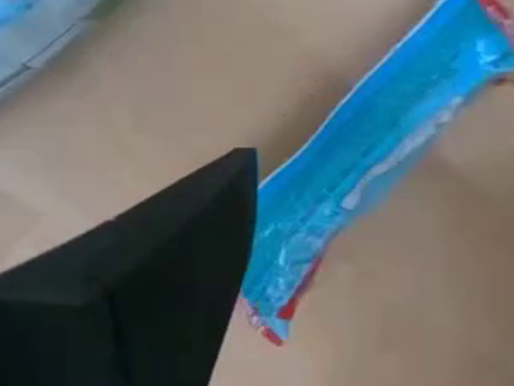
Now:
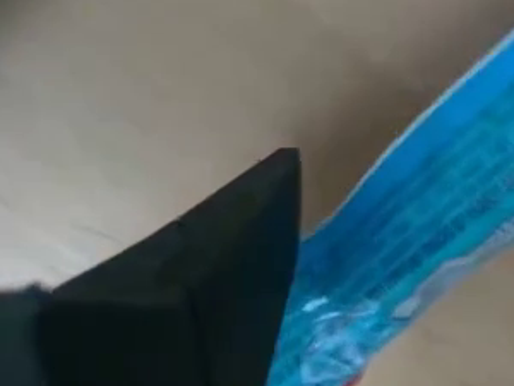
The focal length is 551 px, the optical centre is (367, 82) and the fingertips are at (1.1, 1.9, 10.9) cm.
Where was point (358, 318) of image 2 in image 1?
[321, 207]
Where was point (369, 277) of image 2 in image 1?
[327, 177]
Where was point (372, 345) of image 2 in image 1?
[330, 228]
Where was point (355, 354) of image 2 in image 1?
[318, 238]
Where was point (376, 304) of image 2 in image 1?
[331, 195]
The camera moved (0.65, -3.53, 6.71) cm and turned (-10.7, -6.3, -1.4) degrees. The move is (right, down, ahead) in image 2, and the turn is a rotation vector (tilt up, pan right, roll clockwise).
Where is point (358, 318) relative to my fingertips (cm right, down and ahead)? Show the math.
In image 1: (321, 207)
Lens distortion: small
Without the rotation = (321, 207) rotated by (10.7, 6.3, 1.4) degrees = (381, 101)
Shift in y = 101 - 318 = -217 px
Pixels from centre = 101 - 82 = 19 px
Depth = (focal length * move down - pixels from centre * move ahead) / shift = (551 * (-3.53) - 19 * 6.71) / (-217) = (-1945.03 - 127.49) / (-217) = -2072.52 / (-217) = 9.6 cm
Right of the camera = (x - centre x) * depth / focal length = (358 - 367) * 9.6 / 551 = -0.2 cm
Down from the camera = (y - centre y) * depth / focal length = (318 - 82) * 9.6 / 551 = 4.1 cm
From the fingertips = (right, down, depth) - fingertips = (-0.2, 4.1, 9.6) - (1.1, 1.9, 10.9) = (-1.3, 2.2, -1.3) cm
Would closing now pinch that exact spot? maybe
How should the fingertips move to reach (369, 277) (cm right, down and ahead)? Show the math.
In image 1: (327, 177)
Lens distortion: small
Without the rotation = (327, 177) rotated by (10.7, 6.3, 1.4) degrees = (387, 73)
Shift in y = 73 - 277 = -204 px
Pixels from centre = 73 - 82 = -9 px
Depth = (focal length * move down - pixels from centre * move ahead) / shift = (551 * (-3.53) - (-9) * 6.71) / (-204) = (-1945.03 - (-60.39)) / (-204) = -1884.64 / (-204) = 9.2 cm
Right of the camera = (x - centre x) * depth / focal length = (369 - 367) * 9.2 / 551 = 0.0 cm
Down from the camera = (y - centre y) * depth / focal length = (277 - 82) * 9.2 / 551 = 3.3 cm
From the fingertips = (right, down, depth) - fingertips = (0.0, 3.3, 9.2) - (1.1, 1.9, 10.9) = (-1.1, 1.4, -1.7) cm
Would closing now pinch that exact spot? yes
